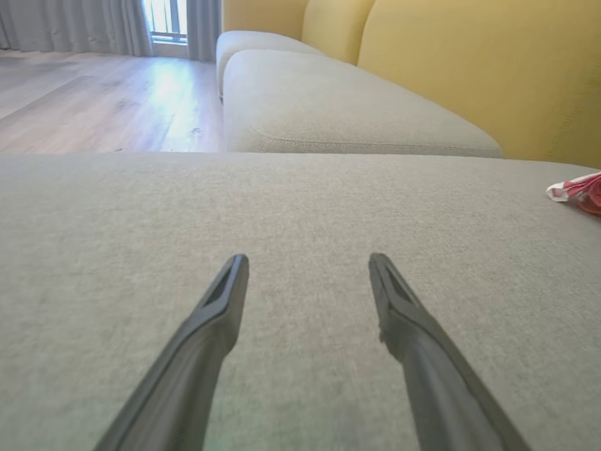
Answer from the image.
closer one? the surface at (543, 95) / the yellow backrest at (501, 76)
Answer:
That would be the surface at (543, 95).
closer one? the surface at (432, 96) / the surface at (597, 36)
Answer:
That would be the surface at (597, 36).
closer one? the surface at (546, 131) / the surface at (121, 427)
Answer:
That would be the surface at (121, 427).
